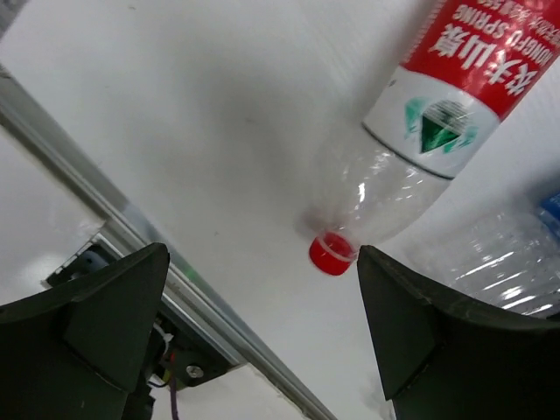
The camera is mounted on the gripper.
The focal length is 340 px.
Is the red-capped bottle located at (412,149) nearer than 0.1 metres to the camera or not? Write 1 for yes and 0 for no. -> 0
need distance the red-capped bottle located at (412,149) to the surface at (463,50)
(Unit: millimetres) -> 49 millimetres
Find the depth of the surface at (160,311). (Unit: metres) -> 0.356 metres
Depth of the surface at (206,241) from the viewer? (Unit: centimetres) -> 30.5 centimetres
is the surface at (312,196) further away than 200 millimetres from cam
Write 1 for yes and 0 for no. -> 1
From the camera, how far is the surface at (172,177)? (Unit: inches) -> 11.0 inches
